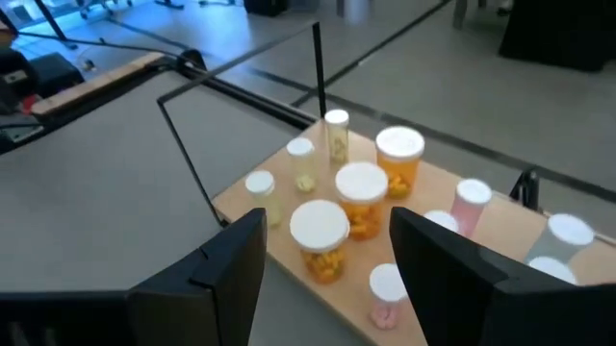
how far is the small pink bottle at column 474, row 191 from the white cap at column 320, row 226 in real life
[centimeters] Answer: 12.7 cm
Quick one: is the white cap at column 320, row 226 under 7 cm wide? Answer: Yes
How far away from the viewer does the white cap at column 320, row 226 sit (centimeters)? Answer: 23.7 cm
